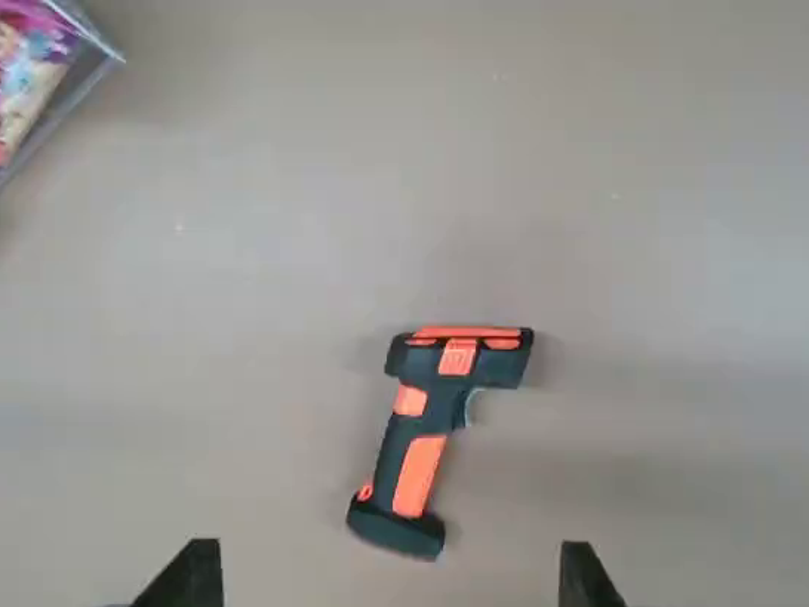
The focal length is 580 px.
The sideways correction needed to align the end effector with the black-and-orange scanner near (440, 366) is 0.6 inches to the right.
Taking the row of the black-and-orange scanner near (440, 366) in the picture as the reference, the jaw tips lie below it.
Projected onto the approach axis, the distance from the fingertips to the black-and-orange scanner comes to 10.1 inches.
